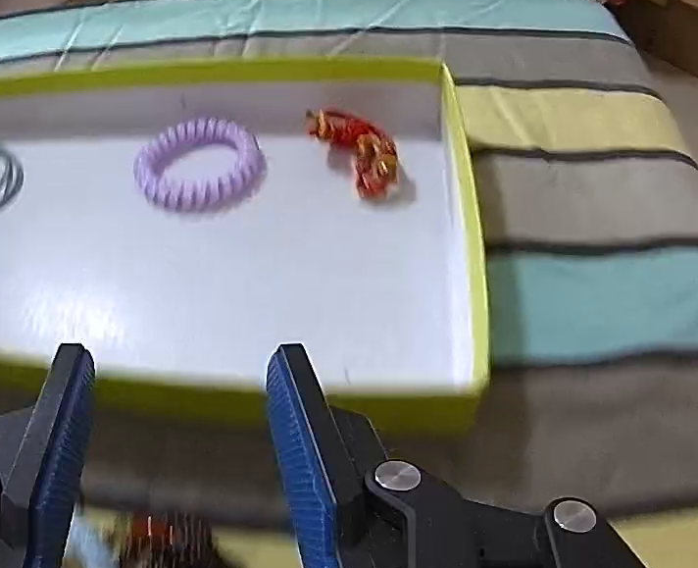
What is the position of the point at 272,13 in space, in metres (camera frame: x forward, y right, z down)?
(0.331, -0.040, -0.159)

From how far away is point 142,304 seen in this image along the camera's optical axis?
0.207m

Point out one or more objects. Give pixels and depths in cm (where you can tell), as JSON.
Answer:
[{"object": "shallow lime-green tray", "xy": [475, 241], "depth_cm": 18.6}, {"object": "red-gold bracelet", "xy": [363, 153]}, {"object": "striped bedspread", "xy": [623, 261], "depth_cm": 21.8}, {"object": "purple coil hair tie", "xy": [201, 158]}]

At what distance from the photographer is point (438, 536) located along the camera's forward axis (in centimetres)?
7.4

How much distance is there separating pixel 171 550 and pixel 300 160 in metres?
0.166

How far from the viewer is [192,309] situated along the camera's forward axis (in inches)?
8.12

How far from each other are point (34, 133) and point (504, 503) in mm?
269

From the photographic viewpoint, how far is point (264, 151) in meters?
0.255

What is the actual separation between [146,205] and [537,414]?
17.1cm

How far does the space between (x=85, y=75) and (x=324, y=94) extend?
114 millimetres

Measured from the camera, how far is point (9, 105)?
0.261 m

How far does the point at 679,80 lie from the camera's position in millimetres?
1156

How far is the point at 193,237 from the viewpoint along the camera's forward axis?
0.227 metres

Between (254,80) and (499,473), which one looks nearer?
(499,473)

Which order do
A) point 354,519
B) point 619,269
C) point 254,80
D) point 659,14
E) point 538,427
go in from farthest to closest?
point 659,14 → point 254,80 → point 619,269 → point 538,427 → point 354,519

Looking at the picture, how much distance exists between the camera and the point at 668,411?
0.180 meters

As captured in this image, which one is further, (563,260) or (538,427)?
(563,260)

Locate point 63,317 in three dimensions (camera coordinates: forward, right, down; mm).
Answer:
(203, -103, 14)
